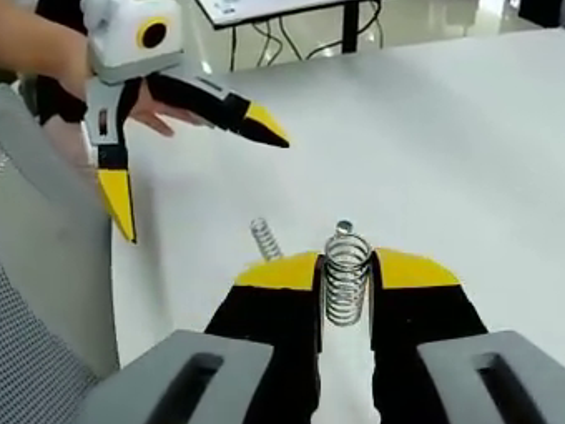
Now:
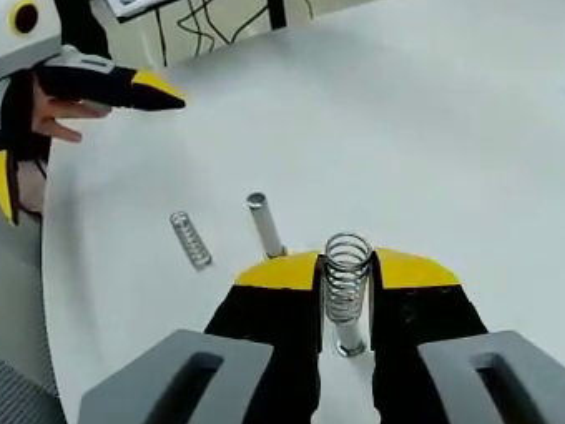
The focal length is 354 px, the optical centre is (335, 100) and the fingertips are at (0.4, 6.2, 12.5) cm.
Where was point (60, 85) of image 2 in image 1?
[170, 93]
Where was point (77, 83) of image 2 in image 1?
[188, 97]
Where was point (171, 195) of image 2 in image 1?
[252, 200]
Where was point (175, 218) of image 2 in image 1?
[255, 224]
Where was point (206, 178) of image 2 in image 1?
[285, 191]
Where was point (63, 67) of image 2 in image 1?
[179, 80]
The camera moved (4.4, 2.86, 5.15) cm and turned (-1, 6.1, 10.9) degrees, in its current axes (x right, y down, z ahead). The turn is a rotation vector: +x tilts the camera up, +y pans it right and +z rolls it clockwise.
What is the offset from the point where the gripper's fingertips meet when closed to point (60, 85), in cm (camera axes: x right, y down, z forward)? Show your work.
Same point in image 1: (170, 93)
Lens distortion: too large to triangulate
Depth ~ 22.4 cm
Right of the camera ~ -22.4 cm
Down from the camera ~ -1.2 cm
Offset = (right, down, depth) - fingertips = (-22.4, -1.2, 22.4) - (0.4, 6.2, 12.5) = (-22.8, -7.4, 9.9) cm
Would the fingertips close on that exact spot? no
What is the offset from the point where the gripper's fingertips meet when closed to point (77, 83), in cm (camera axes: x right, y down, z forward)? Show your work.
Same point in image 1: (188, 97)
Lens distortion: too large to triangulate
Depth ~ 22.9 cm
Right of the camera ~ -20.8 cm
Down from the camera ~ -1.3 cm
Offset = (right, down, depth) - fingertips = (-20.8, -1.3, 22.9) - (0.4, 6.2, 12.5) = (-21.2, -7.5, 10.4) cm
Would the fingertips close on that exact spot? no
